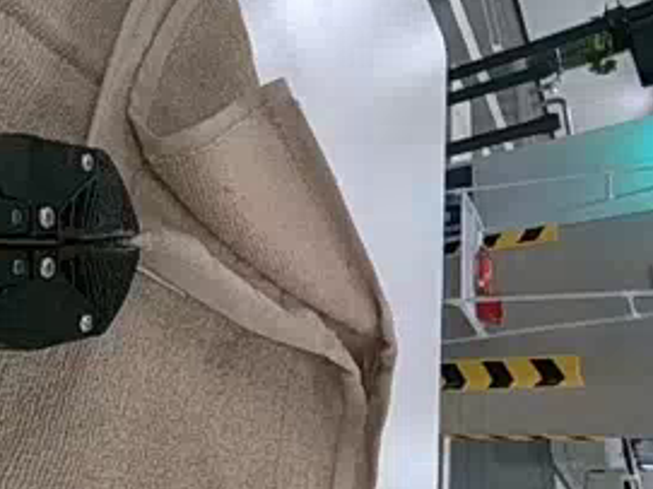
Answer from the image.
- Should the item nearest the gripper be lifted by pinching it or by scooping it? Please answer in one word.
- Pinching
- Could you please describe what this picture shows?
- A black gripper is positioned at a piece of brownish-beige cloth lying on a white surface, with railings and yellow-and-black striped markings visible in the background.
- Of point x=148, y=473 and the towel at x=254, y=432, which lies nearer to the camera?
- point x=148, y=473
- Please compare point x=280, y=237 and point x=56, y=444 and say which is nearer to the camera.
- point x=56, y=444
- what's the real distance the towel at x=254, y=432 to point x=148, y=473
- roughly 6.9 cm
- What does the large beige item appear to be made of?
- Woven fabric
